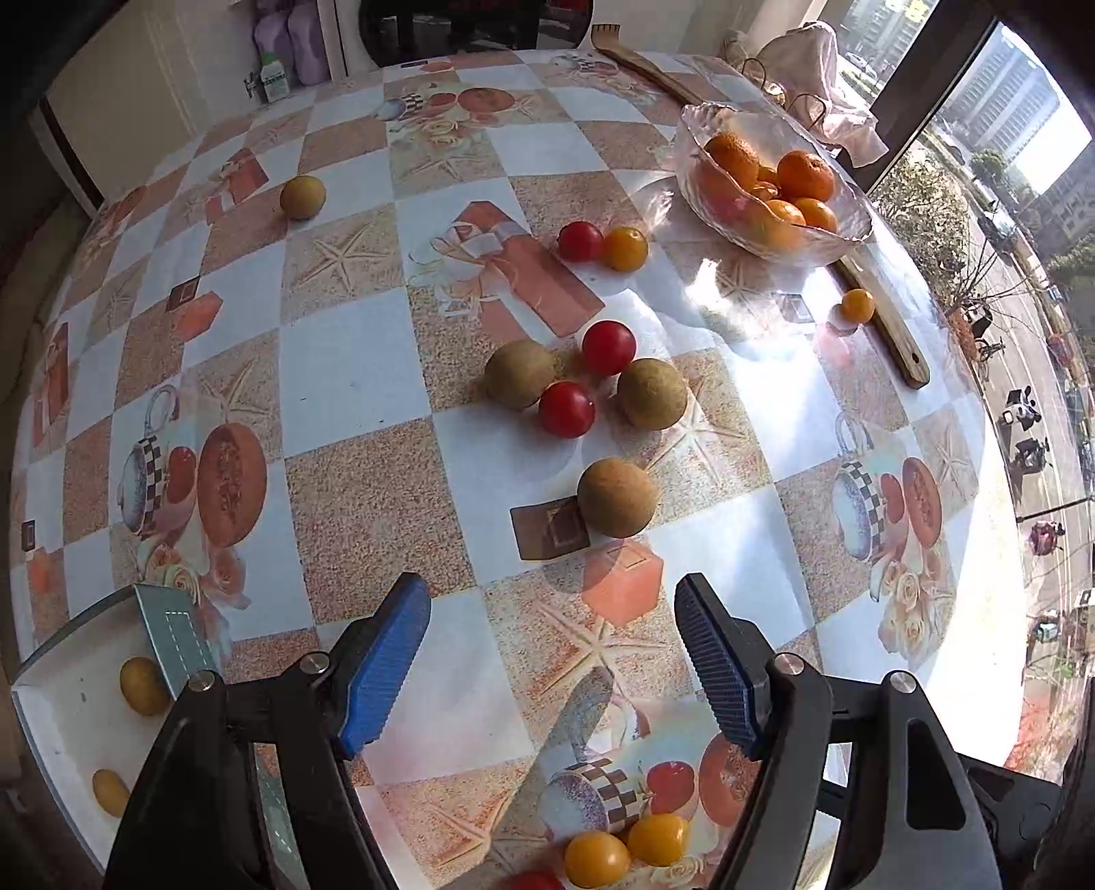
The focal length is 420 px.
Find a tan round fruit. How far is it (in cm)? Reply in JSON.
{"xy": [617, 496], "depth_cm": 13.1}
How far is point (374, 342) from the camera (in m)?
0.160
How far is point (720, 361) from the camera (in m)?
0.174
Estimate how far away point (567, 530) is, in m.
0.149
